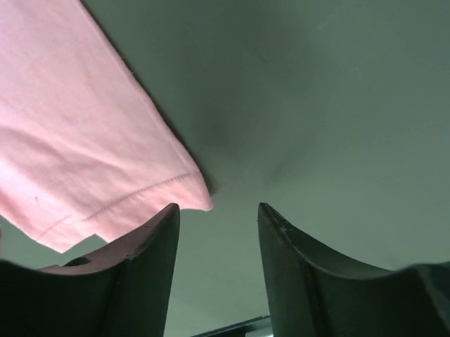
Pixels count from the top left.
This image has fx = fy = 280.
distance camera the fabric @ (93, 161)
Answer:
about 6.4 inches
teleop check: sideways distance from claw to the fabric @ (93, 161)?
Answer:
2.9 inches left
